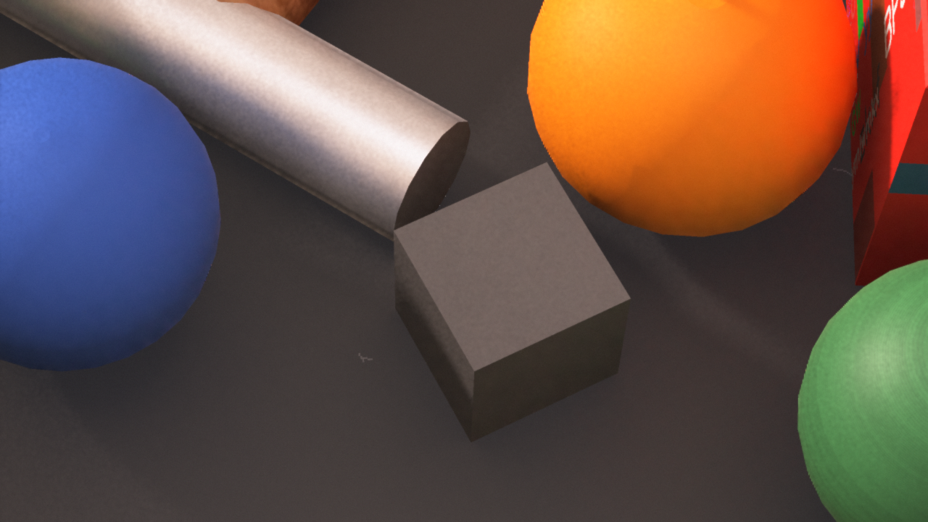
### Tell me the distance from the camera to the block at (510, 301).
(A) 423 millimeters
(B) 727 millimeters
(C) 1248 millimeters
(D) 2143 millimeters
(A)

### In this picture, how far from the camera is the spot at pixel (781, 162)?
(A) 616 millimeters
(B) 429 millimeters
(B)

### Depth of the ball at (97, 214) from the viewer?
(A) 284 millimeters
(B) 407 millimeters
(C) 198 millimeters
(B)

